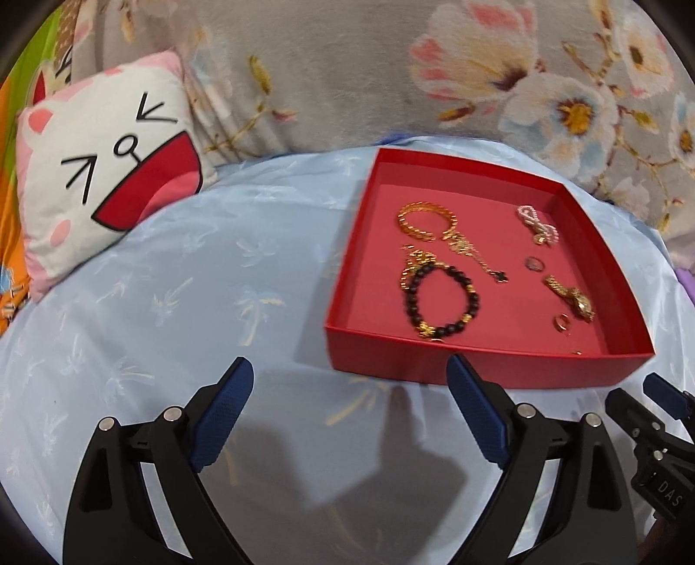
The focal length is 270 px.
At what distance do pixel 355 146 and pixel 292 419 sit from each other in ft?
1.267

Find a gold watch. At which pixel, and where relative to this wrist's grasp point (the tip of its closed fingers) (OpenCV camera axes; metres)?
[573,298], offset (0.201, -0.020, 0.044)

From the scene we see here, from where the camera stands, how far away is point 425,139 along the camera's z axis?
337 mm

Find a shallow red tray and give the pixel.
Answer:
(481, 367)

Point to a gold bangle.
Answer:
[428, 222]

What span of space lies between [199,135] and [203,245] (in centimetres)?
30.9

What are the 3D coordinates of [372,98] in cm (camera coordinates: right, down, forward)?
(3.6, -26.1, 31.7)

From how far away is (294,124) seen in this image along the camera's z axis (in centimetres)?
36.1

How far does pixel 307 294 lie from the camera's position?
204mm

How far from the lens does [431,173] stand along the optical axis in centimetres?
28.4

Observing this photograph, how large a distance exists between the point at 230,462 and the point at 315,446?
0.047 metres

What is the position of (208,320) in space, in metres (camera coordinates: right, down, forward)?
(-0.105, 0.030, 0.182)

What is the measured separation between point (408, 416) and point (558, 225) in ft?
0.959

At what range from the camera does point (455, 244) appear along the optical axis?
0.763 ft

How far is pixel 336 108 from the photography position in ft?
1.098

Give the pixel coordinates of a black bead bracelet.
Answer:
[441, 302]

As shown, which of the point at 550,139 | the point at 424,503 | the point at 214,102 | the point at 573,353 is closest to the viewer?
the point at 424,503

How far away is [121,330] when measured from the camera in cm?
16.6

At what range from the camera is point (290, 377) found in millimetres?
151

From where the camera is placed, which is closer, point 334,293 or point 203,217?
point 334,293

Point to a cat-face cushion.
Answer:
(104, 174)

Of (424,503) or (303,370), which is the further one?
(303,370)
